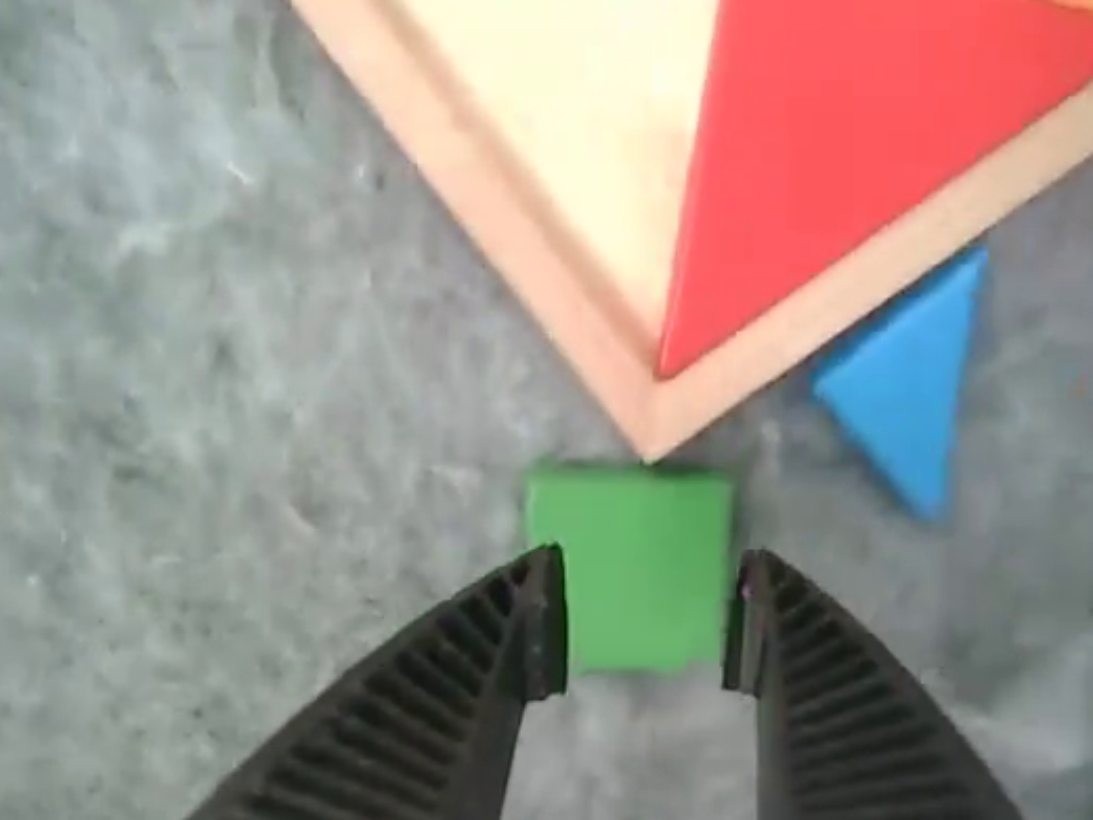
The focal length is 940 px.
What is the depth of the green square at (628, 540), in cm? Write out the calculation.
Actual span ≈ 3.7 cm
Edge pixels: (628, 466), (628, 670)
Span in the image = 670 − 466 = 204 px
Distance = focal length × actual span ÷ span in the image = 940 × 3.7 ÷ 204 = 17.0 cm
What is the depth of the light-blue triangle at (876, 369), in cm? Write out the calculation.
Actual span ≈ 2.5 cm
Edge pixels: (815, 359), (960, 384)
Span in the image = √((960 − 815)² + (384 − 359)²) = 147 px
Distance = focal length × actual span ÷ span in the image = 940 × 2.5 ÷ 147 = 16.0 cm
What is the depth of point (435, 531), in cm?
17.1
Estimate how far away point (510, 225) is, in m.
0.151
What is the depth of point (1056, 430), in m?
0.175
